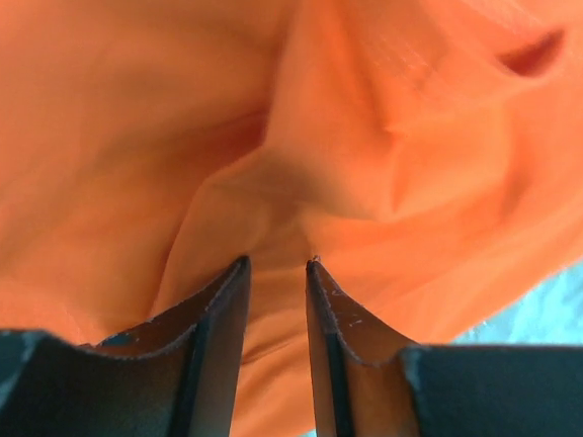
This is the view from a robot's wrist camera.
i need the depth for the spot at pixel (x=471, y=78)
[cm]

Looks like 14.5 cm.

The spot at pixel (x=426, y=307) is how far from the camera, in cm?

About 19.4 cm.

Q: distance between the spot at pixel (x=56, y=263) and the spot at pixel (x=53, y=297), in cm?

Roughly 1.2 cm in a straight line.

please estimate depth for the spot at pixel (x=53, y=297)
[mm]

Estimated at 125 mm.

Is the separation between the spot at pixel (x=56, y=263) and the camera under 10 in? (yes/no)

yes

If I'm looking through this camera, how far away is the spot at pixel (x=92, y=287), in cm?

Estimated at 12.7 cm.

